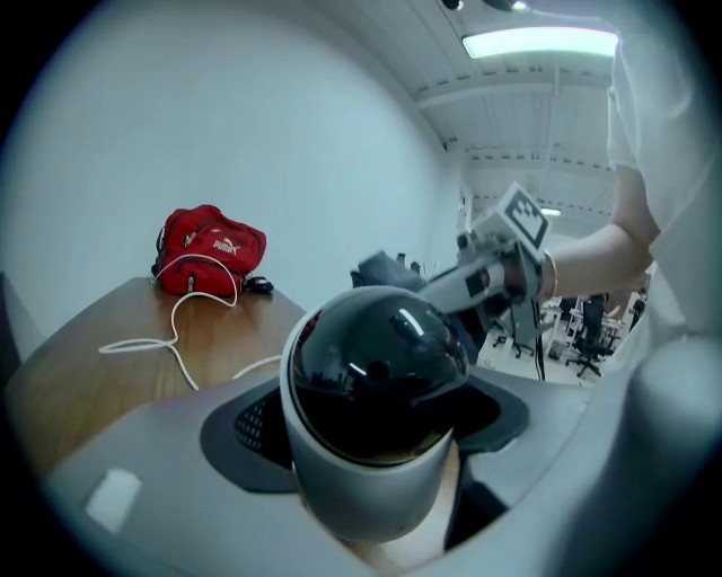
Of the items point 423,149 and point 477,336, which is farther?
point 423,149

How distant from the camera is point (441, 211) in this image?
2117 mm

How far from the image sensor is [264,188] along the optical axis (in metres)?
0.668

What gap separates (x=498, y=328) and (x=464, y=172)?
2.970m

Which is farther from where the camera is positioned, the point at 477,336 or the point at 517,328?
the point at 477,336

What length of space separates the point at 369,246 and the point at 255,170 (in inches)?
34.47

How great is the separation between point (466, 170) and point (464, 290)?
10.404 ft

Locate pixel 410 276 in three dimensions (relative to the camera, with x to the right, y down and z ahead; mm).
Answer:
(45, -10, 170)

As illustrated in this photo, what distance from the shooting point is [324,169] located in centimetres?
86.1

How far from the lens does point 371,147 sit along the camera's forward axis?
106.5cm

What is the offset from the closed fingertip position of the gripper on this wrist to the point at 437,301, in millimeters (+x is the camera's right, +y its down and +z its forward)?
(54, -40, 33)

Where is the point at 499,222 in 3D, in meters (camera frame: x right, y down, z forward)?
(0.129, -0.062, 0.135)

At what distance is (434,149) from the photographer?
5.811 feet

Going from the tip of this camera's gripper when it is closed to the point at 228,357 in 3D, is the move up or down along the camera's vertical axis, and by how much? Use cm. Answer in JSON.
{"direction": "down", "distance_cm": 5.6}

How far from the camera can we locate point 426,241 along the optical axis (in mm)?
1980

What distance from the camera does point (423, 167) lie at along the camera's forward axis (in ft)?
5.352

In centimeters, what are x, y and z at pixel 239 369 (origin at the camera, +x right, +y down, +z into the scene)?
(-17.9, 11.7, 19.5)

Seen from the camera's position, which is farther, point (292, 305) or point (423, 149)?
point (423, 149)

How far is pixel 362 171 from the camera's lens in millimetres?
1064

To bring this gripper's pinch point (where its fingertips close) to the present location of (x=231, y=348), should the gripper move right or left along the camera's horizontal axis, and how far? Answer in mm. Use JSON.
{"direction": "left", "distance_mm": 231}

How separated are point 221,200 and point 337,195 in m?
0.640

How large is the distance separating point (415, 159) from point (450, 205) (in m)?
0.882

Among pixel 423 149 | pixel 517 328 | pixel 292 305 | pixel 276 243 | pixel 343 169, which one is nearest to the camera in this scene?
pixel 517 328

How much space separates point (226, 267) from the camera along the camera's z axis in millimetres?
436

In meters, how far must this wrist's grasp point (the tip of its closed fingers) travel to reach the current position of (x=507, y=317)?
0.146

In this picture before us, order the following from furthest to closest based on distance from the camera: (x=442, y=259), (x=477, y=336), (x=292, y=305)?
(x=442, y=259) > (x=292, y=305) > (x=477, y=336)

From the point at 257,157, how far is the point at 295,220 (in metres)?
0.363
